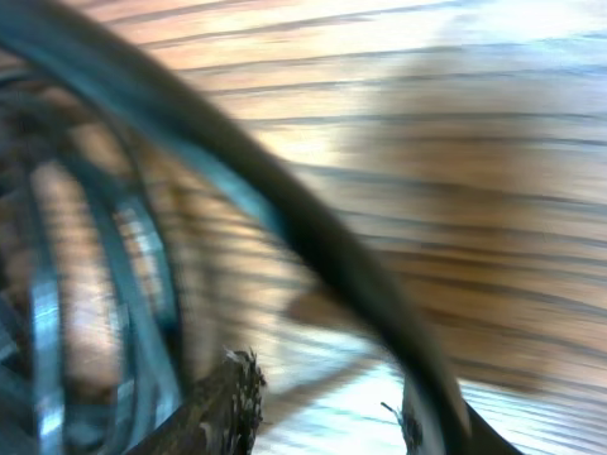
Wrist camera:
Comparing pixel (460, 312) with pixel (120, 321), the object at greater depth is pixel (120, 321).
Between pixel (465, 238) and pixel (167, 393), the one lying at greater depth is pixel (167, 393).
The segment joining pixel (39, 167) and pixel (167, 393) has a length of 8.6 cm.
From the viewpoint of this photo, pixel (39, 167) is 14.2 cm away.
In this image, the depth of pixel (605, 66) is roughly 7.6 cm.
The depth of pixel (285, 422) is 12.3 cm.
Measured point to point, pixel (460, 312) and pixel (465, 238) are 1.8 cm apart.
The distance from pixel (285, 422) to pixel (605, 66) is 12.1 cm.
